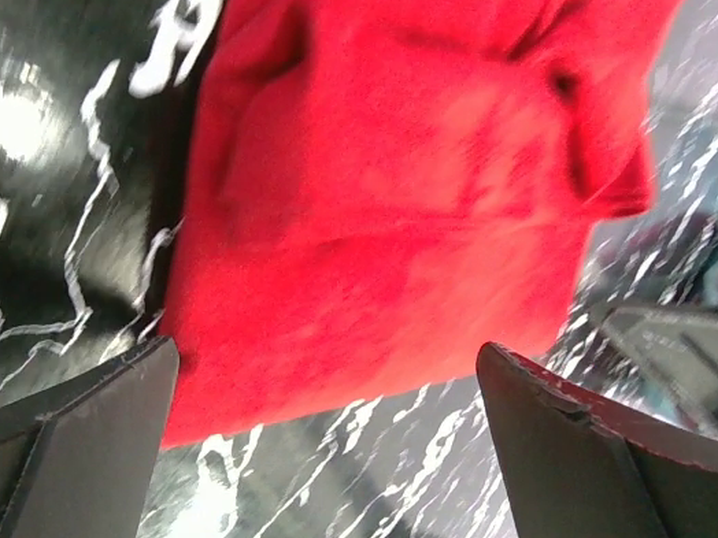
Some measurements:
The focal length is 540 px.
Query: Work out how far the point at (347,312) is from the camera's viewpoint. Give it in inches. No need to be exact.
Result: In camera coordinates, the point at (347,312) has a depth of 7 inches.
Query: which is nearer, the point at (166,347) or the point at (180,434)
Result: Of the point at (166,347) and the point at (180,434), nearest the camera position is the point at (166,347).
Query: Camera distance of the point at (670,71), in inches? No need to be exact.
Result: The point at (670,71) is at a depth of 13 inches.
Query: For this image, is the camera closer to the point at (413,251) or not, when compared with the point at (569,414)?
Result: no
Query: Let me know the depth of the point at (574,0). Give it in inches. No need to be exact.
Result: Measured from the camera, the point at (574,0) is 8 inches away.
